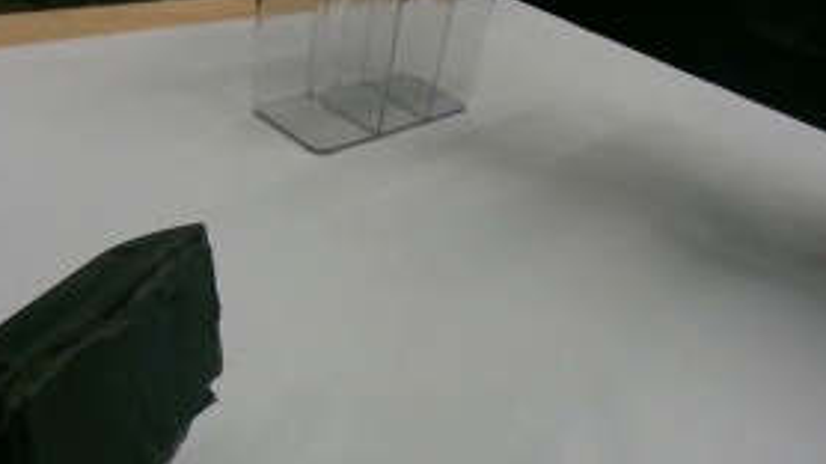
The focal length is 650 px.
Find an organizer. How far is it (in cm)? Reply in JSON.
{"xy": [372, 1], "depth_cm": 30.4}
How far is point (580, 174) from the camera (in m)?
0.380
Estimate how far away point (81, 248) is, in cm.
24.0
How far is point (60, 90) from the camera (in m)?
0.327
